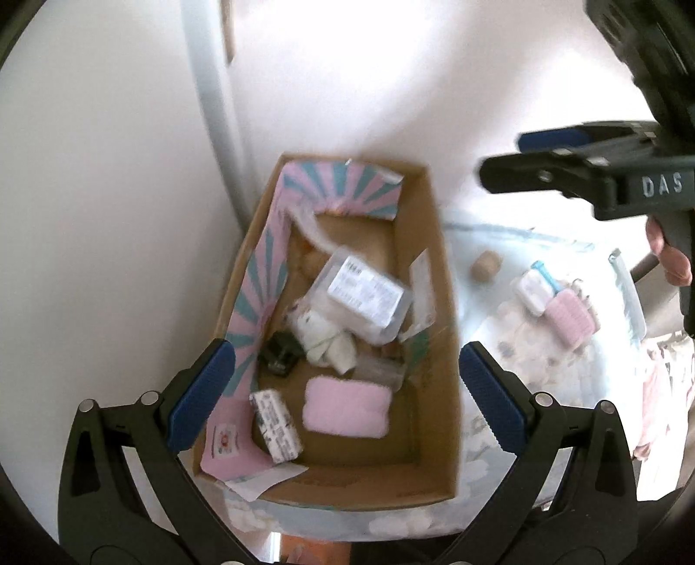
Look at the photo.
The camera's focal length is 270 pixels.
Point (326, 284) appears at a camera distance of 26 centimeters.
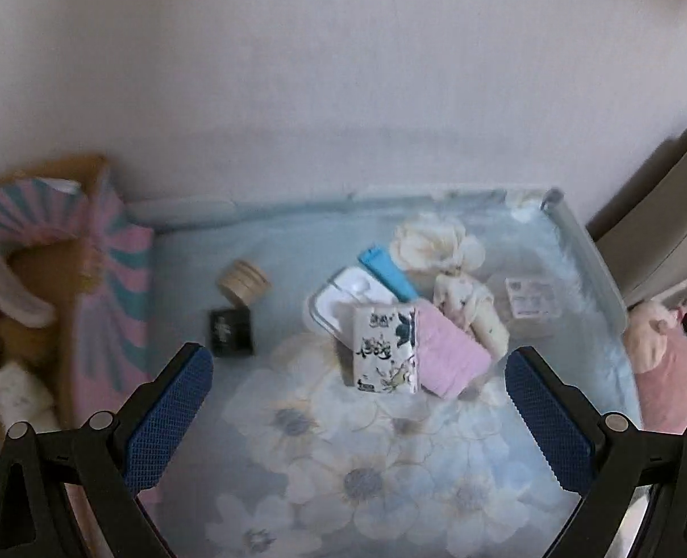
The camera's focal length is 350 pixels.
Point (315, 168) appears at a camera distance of 28 centimeters.
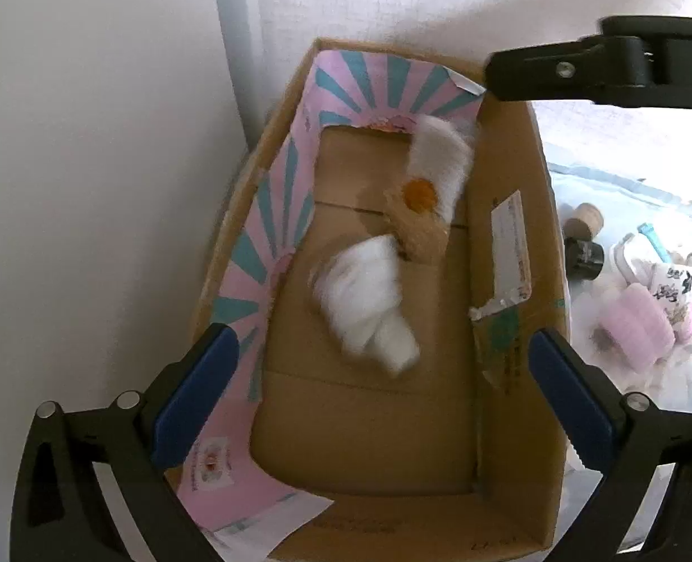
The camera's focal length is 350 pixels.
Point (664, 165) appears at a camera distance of 23 centimeters.
